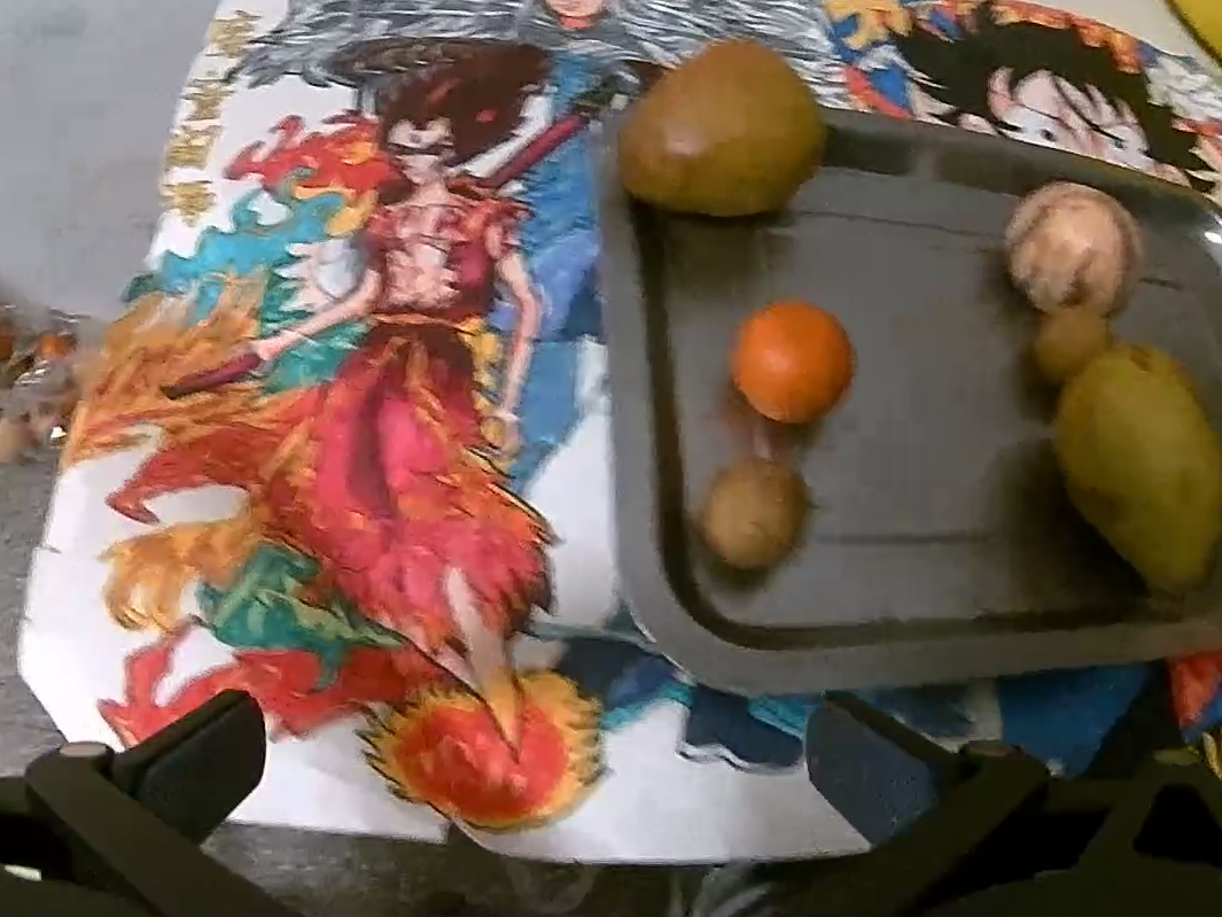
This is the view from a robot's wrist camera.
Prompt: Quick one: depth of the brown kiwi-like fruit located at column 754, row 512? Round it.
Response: 8 in

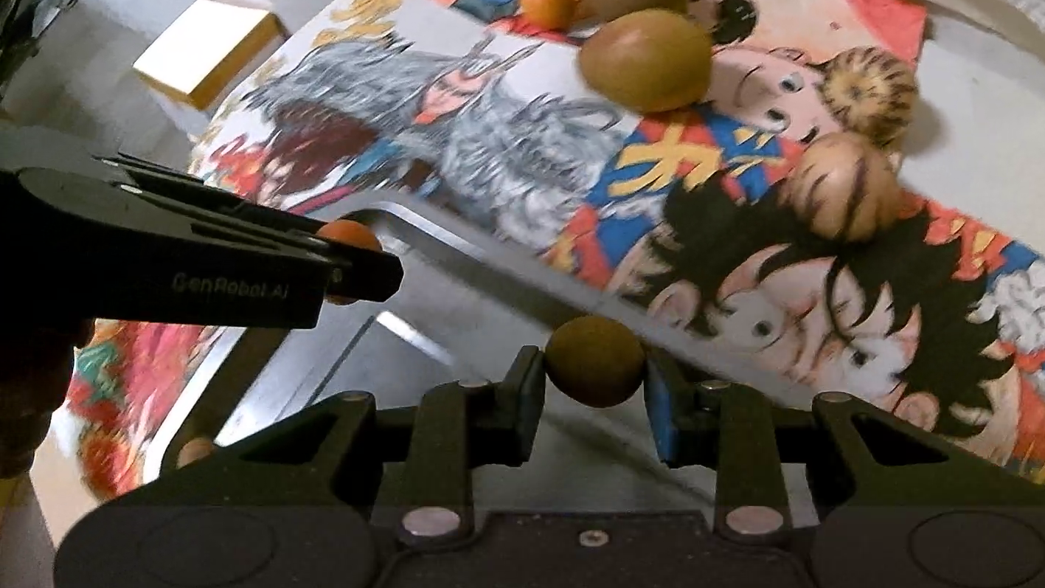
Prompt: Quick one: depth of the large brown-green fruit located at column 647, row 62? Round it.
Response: 10 in

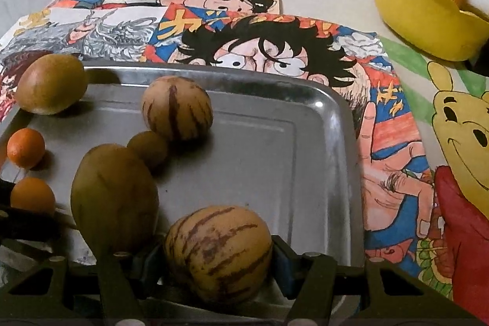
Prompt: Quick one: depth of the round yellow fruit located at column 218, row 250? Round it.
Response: 4 in

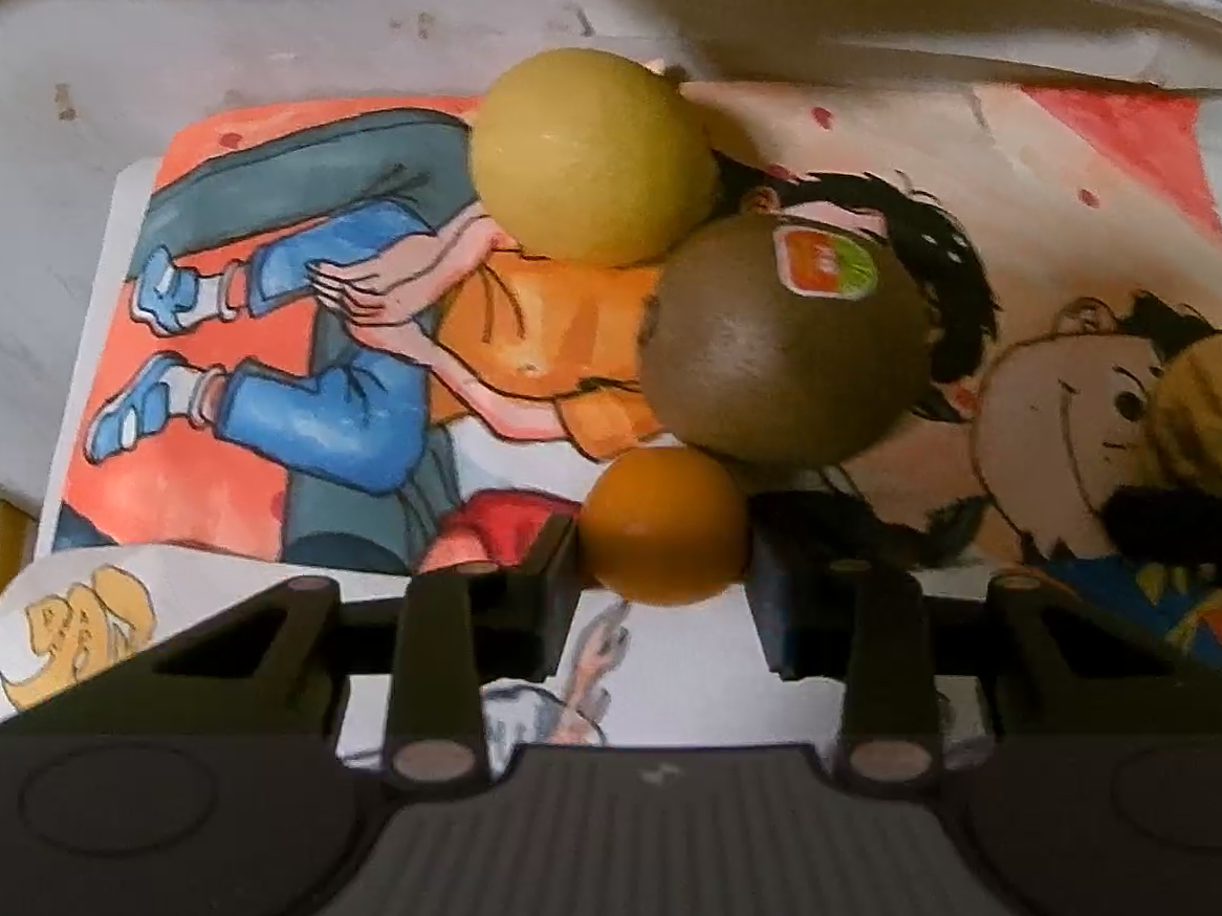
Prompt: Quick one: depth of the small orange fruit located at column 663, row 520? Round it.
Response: 6 in

